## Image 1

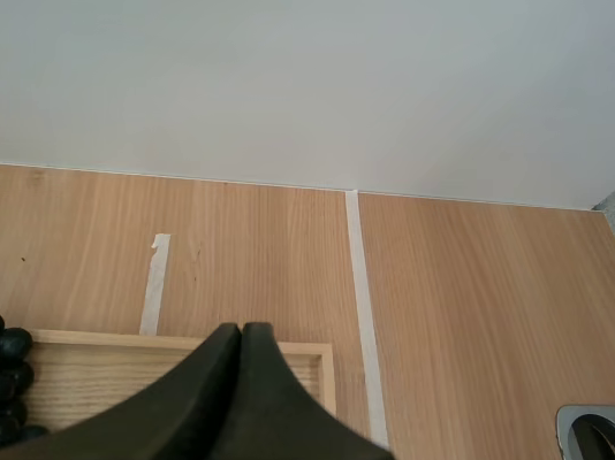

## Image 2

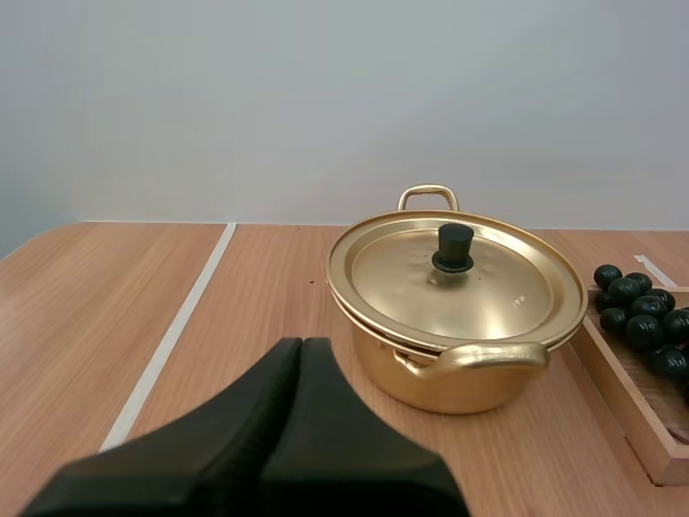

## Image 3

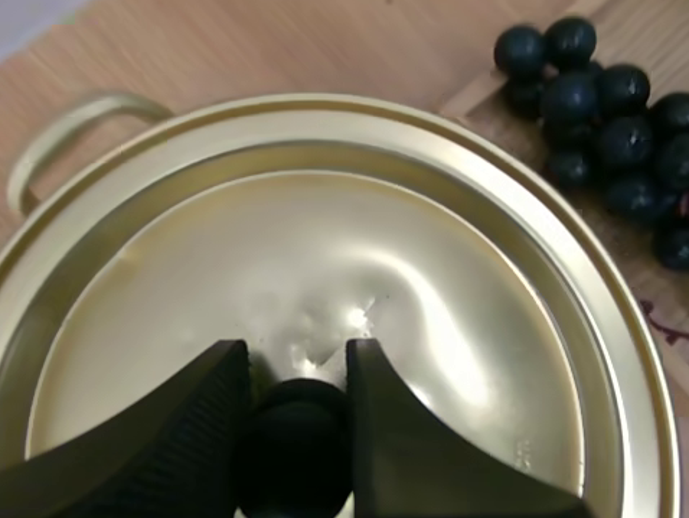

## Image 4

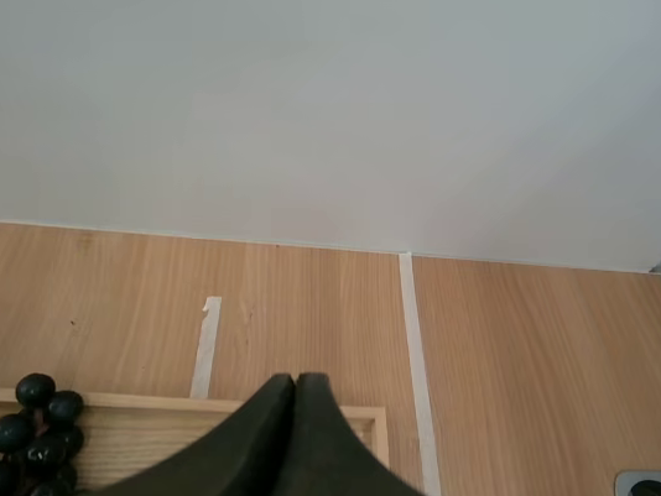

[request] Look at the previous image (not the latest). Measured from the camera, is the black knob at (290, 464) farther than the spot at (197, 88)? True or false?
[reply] False.
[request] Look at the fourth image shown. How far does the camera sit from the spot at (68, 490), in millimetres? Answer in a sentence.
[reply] The distance between the camera and the spot at (68, 490) comes out to 264 mm.
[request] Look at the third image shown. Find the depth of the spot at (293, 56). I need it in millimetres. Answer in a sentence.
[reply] The camera is separated from the spot at (293, 56) by 252 mm.
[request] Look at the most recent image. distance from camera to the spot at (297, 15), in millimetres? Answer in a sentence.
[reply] The spot at (297, 15) has a depth from the camera of 268 mm.
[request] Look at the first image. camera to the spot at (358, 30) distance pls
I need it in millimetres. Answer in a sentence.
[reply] The estimated depth of the spot at (358, 30) from the camera is 277 mm.
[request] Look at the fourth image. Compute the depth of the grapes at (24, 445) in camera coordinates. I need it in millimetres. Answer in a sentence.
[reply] The grapes at (24, 445) are at a depth of 271 mm.
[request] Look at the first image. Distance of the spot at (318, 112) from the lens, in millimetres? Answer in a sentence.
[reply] The spot at (318, 112) appears at a camera distance of 336 mm.
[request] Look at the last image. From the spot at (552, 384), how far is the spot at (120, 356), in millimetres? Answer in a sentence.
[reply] Between the spot at (552, 384) and the spot at (120, 356), the distance is 337 mm.
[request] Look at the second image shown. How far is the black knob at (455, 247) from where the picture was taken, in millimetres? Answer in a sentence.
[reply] The camera is separated from the black knob at (455, 247) by 268 mm.
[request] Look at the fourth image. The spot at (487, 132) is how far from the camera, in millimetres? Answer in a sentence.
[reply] The spot at (487, 132) has a depth from the camera of 333 mm.
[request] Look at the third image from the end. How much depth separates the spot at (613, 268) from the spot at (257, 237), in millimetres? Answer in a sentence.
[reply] The additional distance from the camera to the spot at (257, 237), beyond the spot at (613, 268), is 135 mm.
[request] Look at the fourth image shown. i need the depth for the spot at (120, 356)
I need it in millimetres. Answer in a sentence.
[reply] The distance between the lens and the spot at (120, 356) is 352 mm.
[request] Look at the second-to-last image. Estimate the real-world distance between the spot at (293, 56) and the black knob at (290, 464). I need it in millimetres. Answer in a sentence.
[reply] Between the spot at (293, 56) and the black knob at (290, 464), the distance is 194 mm.
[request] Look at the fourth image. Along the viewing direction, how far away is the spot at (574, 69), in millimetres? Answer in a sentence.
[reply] The distance from the camera to the spot at (574, 69) is 294 mm.
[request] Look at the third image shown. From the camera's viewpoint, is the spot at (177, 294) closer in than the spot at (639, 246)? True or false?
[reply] True.
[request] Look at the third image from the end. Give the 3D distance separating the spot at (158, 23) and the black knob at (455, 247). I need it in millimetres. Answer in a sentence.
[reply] Going straight from the spot at (158, 23) to the black knob at (455, 247) covers 348 mm.
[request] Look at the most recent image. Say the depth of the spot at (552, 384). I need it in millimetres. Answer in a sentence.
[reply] Measured from the camera, the spot at (552, 384) is 380 mm away.
